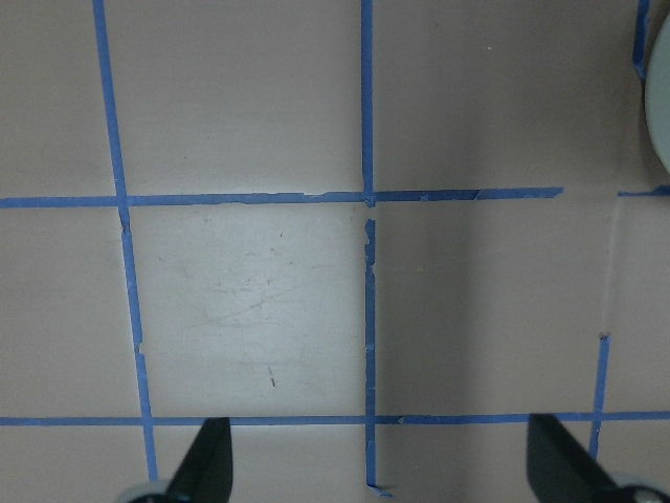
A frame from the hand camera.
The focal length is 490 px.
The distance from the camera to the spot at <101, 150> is 17.9 inches.
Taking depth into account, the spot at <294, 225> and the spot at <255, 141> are 3.4 inches apart.
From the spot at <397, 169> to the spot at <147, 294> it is 10.9 inches.
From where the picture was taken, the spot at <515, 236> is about 18.4 inches away.
